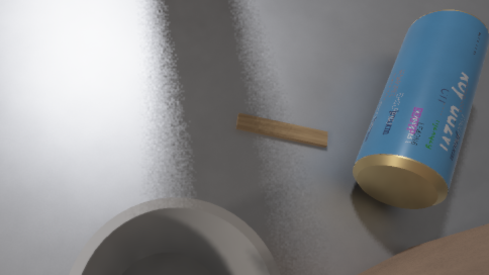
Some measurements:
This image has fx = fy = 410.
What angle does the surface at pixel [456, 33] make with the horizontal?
around 14 deg
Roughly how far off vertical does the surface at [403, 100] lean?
around 41 deg
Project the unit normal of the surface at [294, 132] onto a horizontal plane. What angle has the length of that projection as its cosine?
around 89 deg
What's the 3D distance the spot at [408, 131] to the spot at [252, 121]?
around 9.4 centimeters
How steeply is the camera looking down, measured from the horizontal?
around 61 deg
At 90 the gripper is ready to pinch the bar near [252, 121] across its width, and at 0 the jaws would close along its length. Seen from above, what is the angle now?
around 7 deg
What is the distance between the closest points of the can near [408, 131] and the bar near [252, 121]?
around 2.1 centimeters
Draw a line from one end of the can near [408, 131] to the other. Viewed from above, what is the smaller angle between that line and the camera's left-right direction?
around 64 deg
